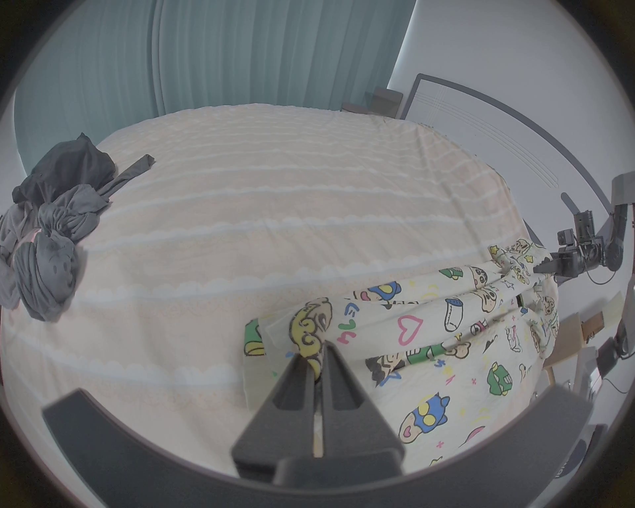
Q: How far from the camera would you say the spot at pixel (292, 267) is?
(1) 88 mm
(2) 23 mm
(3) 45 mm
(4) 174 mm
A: 4
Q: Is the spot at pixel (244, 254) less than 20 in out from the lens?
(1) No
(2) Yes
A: 2
